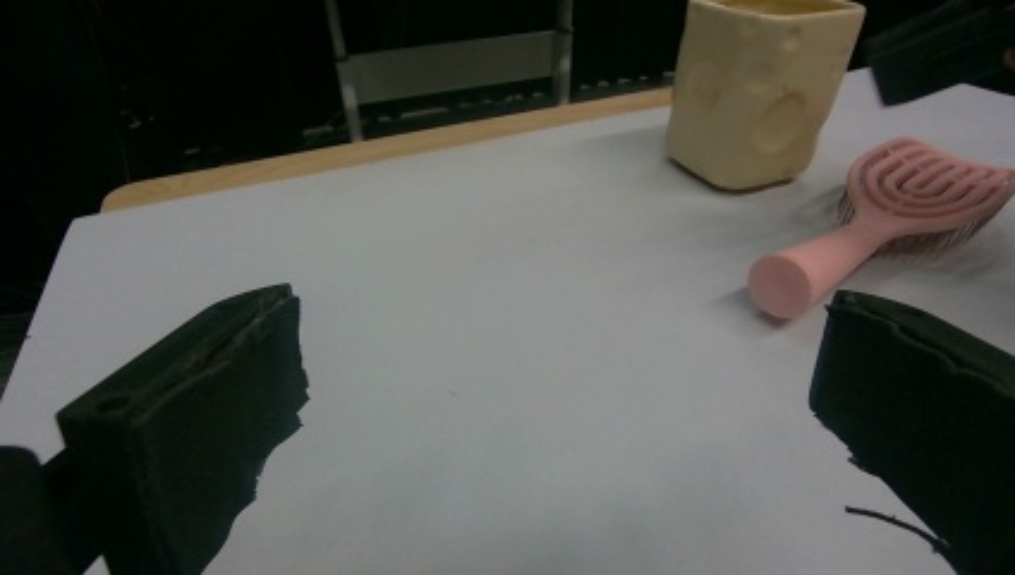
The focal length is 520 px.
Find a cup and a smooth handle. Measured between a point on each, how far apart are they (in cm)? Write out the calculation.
Cup: pixel (767, 49), depth ≈ 29.2 cm
Smooth handle: pixel (791, 279), depth ≈ 23.2 cm
Gap across the image ≈ 13.3 cm
Depth gap = 29.2 − 23.2 = 6.0 cm
Total distance = √(gap across the image² + depth gap²) = √(13.3² + 6.0²) = 14.6 cm
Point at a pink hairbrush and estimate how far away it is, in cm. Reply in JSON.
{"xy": [925, 197], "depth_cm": 28.7}
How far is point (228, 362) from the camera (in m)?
0.07
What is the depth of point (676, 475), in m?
0.18
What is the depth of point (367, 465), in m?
0.19
